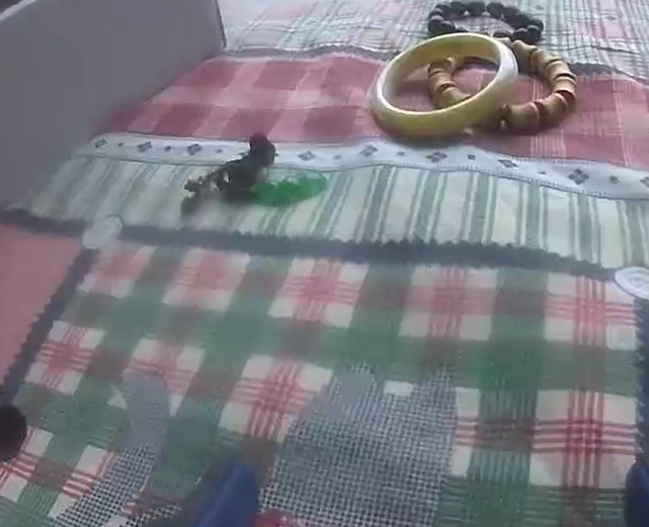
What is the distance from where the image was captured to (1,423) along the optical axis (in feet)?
0.507

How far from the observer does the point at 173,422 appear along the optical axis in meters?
0.197

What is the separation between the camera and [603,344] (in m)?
0.179

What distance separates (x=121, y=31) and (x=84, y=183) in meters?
0.098

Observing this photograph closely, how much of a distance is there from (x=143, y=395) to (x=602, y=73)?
0.293m

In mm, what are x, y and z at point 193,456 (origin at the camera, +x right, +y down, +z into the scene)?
(-45, 62, 185)

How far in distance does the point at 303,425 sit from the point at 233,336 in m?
0.049

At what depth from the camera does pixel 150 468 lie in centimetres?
18.5

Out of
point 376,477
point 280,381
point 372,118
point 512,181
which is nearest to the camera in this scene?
point 376,477

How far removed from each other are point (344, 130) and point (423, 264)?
0.106 metres

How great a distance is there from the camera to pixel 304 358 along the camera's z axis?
0.673 feet

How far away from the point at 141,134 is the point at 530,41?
24.6 cm

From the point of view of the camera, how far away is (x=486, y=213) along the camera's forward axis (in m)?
0.233

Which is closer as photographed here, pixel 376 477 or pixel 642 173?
pixel 376 477

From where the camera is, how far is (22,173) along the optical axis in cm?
31.7

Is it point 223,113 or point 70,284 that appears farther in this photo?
point 223,113

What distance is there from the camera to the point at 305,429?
0.606 ft

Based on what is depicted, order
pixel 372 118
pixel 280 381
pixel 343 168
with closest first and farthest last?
pixel 280 381 < pixel 343 168 < pixel 372 118

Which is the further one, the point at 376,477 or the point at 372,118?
the point at 372,118

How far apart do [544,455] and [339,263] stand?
0.362 ft

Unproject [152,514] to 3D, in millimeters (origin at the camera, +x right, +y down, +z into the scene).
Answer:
(-58, 78, 172)

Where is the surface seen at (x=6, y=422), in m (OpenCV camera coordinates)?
(-0.099, 0.045, 0.157)

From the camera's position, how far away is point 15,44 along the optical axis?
0.915ft
